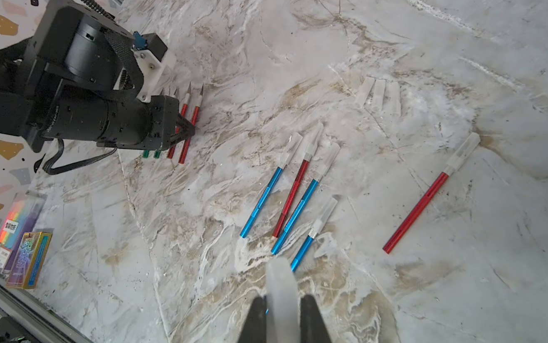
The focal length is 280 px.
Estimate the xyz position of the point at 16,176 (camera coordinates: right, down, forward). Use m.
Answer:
(-0.601, 0.009, 0.679)

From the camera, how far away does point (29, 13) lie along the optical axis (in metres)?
0.656

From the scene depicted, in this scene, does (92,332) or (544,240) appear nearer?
(544,240)

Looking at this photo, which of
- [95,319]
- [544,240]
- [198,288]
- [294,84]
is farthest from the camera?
[95,319]

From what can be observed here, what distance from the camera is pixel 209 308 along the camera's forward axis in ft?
1.158

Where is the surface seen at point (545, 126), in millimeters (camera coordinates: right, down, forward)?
(257, -40, 253)

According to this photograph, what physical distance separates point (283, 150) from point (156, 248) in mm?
228

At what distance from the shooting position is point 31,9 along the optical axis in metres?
0.656

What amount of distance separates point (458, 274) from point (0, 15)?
942 mm

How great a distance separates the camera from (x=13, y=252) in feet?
1.836

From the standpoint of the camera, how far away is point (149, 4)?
2.240 feet

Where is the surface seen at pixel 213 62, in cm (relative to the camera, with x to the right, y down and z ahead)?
(-11.0, -18.6, 50.1)

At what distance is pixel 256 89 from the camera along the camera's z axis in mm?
432

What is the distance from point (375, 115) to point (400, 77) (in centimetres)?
5.6

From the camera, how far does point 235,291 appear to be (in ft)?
1.128

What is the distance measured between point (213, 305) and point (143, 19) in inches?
25.15

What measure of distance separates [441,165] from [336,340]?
0.637 feet

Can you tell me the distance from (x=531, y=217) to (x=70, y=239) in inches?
25.72

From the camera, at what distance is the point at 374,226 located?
0.968 feet

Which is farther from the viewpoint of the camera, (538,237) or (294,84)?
(294,84)

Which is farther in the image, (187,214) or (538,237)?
(187,214)

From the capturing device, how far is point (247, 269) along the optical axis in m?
0.347

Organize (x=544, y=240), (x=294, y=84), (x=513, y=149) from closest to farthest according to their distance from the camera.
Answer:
(x=544, y=240), (x=513, y=149), (x=294, y=84)
